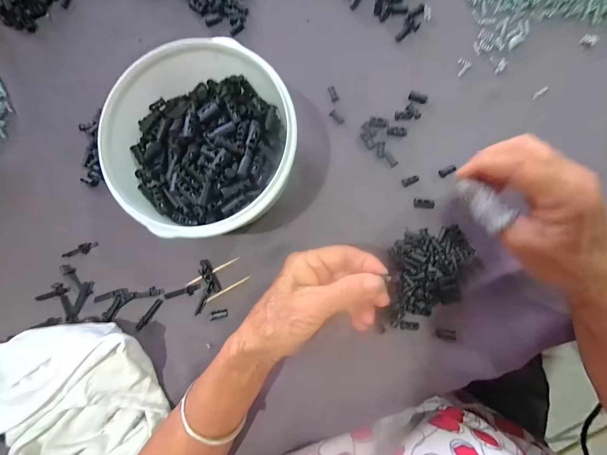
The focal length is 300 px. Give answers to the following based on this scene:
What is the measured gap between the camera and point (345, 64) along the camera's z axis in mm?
315

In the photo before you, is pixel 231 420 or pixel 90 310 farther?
pixel 90 310

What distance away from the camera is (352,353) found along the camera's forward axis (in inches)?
11.30

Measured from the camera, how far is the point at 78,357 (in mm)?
259

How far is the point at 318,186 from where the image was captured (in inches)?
12.01

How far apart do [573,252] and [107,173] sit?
0.347 meters

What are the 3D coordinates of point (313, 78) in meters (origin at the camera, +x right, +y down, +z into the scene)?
(0.010, -0.159, 0.316)

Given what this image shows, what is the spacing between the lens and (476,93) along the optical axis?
299 mm

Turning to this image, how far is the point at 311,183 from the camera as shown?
1.005 feet

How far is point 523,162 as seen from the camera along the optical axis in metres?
0.200

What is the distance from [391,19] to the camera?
312 mm

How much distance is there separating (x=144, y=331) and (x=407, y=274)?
0.270m

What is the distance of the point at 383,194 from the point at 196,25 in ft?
0.895

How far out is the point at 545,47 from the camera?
0.296 metres

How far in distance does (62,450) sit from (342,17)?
19.66 inches

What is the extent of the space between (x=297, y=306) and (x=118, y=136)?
0.708 feet

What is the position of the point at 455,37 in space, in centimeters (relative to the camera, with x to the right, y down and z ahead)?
(15.6, -19.5, 30.5)

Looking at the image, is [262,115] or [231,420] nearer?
[231,420]

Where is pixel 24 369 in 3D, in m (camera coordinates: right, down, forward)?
(-0.245, 0.124, 0.260)

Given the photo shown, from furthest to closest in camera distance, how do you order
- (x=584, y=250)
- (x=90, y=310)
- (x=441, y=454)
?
(x=90, y=310) → (x=441, y=454) → (x=584, y=250)

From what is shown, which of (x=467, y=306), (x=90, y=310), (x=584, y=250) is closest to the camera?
(x=584, y=250)
